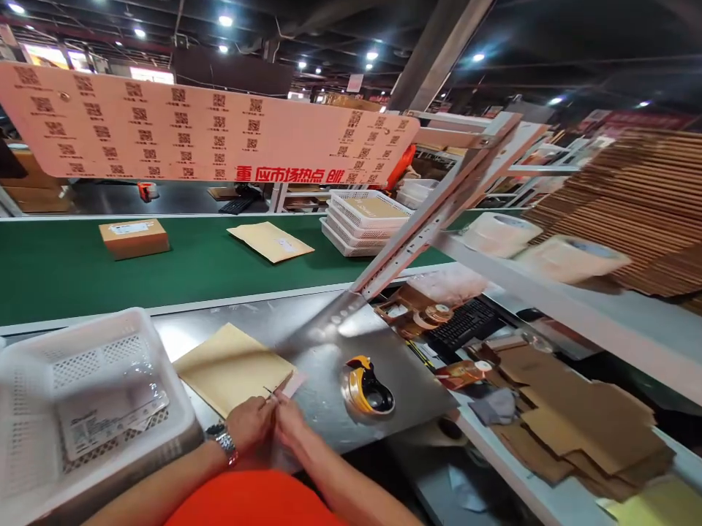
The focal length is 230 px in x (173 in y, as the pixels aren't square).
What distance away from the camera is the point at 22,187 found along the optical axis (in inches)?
27.11

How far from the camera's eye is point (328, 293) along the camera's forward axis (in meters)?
1.026

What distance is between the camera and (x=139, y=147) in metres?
0.241

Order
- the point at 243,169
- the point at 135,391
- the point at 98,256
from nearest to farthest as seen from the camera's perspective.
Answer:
1. the point at 243,169
2. the point at 135,391
3. the point at 98,256

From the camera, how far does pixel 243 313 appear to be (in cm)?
81.0

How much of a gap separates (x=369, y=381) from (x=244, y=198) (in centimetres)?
165.2

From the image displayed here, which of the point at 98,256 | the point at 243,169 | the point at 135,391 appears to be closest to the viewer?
the point at 243,169

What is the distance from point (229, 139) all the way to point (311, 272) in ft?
2.918

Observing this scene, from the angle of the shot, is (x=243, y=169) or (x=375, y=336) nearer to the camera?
(x=243, y=169)

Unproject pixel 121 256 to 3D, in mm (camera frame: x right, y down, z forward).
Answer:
(-960, -38, 731)

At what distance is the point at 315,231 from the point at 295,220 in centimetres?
17.3

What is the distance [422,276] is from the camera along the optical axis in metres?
1.147

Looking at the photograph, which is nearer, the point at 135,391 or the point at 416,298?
the point at 135,391

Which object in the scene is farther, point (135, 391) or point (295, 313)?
point (295, 313)

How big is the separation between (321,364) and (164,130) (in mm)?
874

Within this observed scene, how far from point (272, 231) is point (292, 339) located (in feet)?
2.446

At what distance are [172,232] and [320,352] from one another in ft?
3.627

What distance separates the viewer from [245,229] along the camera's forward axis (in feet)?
3.789

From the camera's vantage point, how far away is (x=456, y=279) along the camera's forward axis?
1.227m

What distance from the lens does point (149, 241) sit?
0.777m

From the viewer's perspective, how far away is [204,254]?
101.2 centimetres

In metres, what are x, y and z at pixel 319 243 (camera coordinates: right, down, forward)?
(-0.179, -0.155, 1.384)

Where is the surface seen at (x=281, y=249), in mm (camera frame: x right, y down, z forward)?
(-338, -93, 1132)
